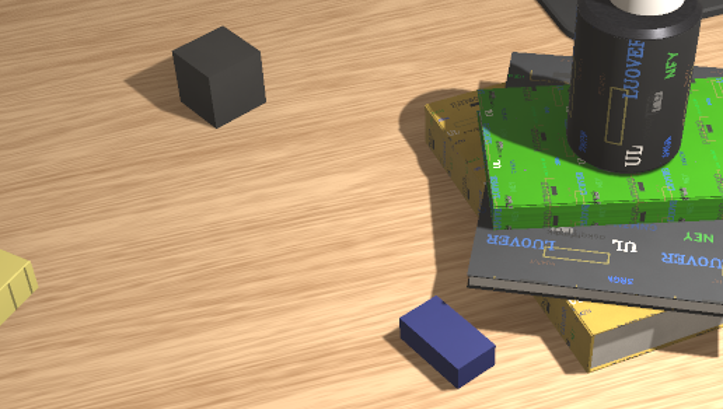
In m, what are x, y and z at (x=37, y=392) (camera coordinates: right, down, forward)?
(-0.203, 0.118, 0.793)

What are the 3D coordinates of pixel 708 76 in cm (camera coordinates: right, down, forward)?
(25.0, -9.2, 92.9)

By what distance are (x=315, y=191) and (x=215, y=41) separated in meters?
0.154

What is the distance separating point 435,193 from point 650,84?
199mm

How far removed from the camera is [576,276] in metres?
0.784

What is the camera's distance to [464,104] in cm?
93.6

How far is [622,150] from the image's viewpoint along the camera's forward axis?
0.806m

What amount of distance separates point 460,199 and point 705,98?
0.181 meters

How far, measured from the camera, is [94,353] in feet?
2.675

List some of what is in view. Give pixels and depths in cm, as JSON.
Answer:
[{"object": "block", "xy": [219, 76], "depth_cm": 95.8}, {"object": "book", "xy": [590, 195], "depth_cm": 80.9}]

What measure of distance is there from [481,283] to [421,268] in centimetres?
7.5

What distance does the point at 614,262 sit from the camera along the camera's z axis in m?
0.791

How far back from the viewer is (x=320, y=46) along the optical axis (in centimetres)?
105.9

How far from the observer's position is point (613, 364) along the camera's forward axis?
0.790 m

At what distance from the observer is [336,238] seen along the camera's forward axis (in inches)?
34.88
